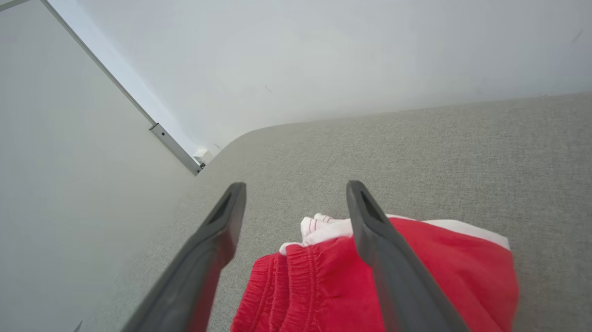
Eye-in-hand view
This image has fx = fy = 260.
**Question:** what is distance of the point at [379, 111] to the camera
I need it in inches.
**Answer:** Looks like 19 in.

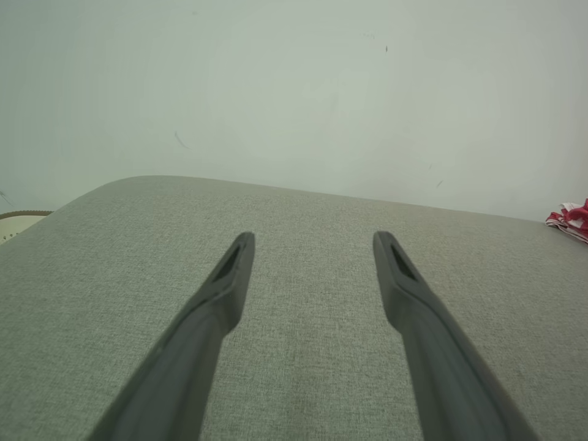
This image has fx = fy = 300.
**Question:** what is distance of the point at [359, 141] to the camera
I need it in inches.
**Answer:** Looks like 23 in.

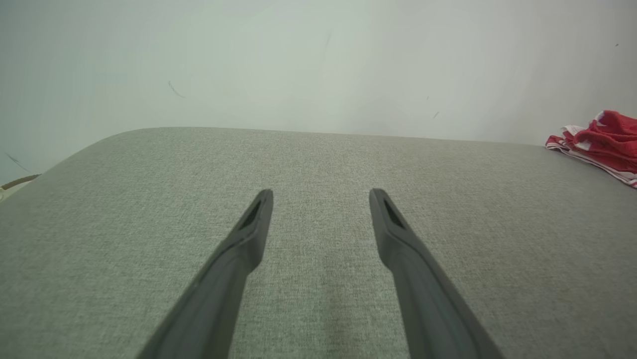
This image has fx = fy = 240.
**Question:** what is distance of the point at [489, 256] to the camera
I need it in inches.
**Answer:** Looks like 7 in.

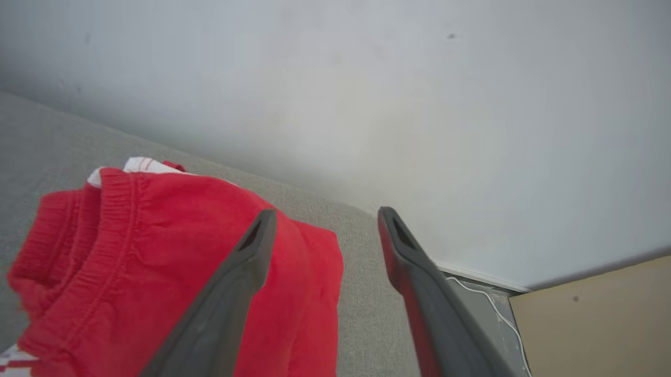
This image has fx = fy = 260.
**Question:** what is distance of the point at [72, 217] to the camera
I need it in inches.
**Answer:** Looks like 5 in.

